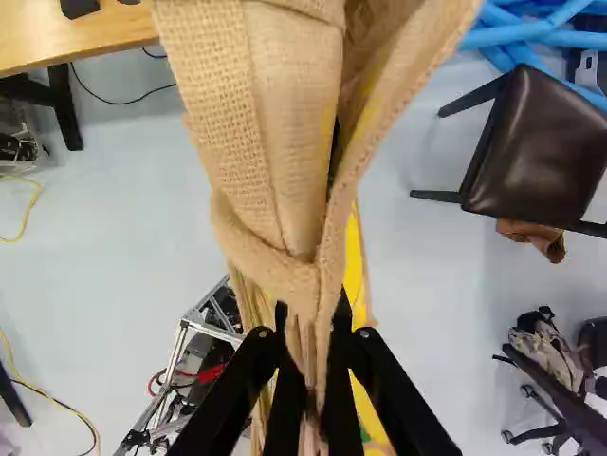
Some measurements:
Operator: Can you tell how far the surface at [131, 332] is from the camera, in metres? Number only.
Robot: 1.30
Operator: At what distance from the camera does the surface at [113, 307] appear, in metres? Number only.
Robot: 1.27
Operator: I'd like to know which is nearer the camera: the surface at [328, 371] or the surface at [382, 333].
Robot: surface at [328, 371]
Operator: Tell me whether the surface at [426, 419] is closer to the camera than the surface at [528, 306].
Robot: Yes.
